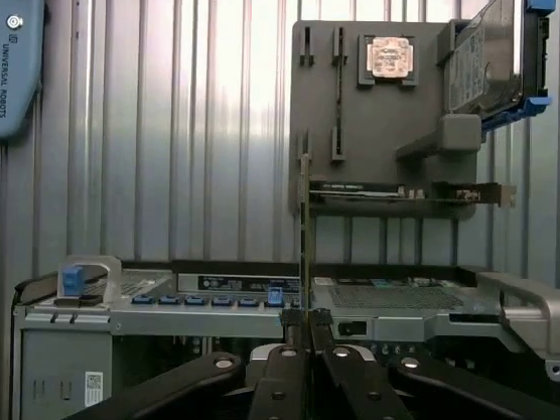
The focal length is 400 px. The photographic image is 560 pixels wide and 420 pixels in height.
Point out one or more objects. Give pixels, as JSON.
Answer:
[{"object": "ram", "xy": [305, 229]}]

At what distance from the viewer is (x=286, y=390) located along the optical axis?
0.088 m

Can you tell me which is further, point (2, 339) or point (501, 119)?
point (2, 339)

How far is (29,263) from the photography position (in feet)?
1.485

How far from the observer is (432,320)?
0.937 feet

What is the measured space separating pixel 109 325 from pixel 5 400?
0.280 m

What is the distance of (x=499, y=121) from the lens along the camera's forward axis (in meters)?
0.332

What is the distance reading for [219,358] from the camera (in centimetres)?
10.3

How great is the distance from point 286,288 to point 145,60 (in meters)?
0.303

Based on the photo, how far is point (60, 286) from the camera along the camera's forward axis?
0.959 feet

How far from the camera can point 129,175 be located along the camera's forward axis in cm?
45.1

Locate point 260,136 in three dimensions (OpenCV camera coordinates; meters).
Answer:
(-0.022, -0.083, 0.447)

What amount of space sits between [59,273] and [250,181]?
21.6cm

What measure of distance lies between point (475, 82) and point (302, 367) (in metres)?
0.341

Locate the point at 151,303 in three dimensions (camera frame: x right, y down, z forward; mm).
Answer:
(-98, 71, 304)

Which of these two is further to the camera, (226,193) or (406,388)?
(226,193)

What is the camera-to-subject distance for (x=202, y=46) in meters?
0.449

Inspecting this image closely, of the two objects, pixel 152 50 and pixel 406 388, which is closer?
pixel 406 388
